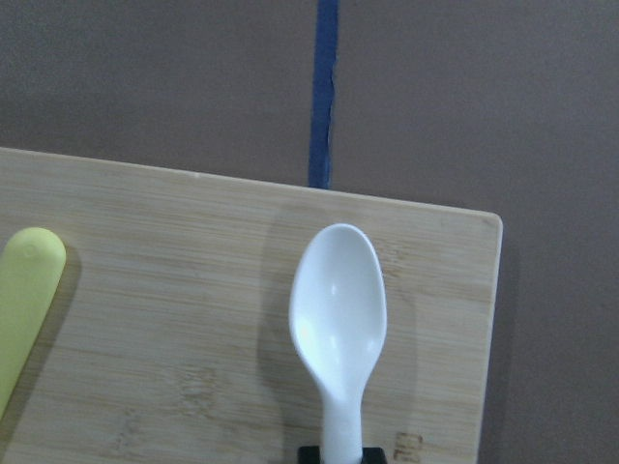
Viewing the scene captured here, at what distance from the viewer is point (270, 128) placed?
192 millimetres

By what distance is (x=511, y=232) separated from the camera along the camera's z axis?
18.6cm

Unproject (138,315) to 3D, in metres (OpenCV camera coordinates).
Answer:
(-0.065, 0.031, 0.171)

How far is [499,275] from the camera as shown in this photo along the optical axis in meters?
0.185

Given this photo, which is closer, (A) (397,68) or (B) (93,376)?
(B) (93,376)

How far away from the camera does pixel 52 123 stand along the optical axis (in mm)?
193

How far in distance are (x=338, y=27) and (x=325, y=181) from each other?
0.223 feet

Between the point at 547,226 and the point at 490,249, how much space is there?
1.39 inches

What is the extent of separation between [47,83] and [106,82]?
26 mm

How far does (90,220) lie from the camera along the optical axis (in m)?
0.175

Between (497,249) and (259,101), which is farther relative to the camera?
(259,101)

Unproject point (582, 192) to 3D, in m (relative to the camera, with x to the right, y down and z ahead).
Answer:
(0.114, -0.017, 0.187)

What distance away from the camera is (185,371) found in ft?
0.554

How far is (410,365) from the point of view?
0.548 feet

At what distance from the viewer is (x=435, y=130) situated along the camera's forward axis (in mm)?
191

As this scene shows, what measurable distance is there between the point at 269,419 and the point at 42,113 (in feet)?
0.523

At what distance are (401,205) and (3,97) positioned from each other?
176 mm

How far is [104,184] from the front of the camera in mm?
176

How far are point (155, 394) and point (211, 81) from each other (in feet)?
0.425

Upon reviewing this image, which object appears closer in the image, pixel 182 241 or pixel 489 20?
pixel 182 241

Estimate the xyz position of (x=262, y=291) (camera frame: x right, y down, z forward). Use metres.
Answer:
(-0.018, 0.022, 0.171)
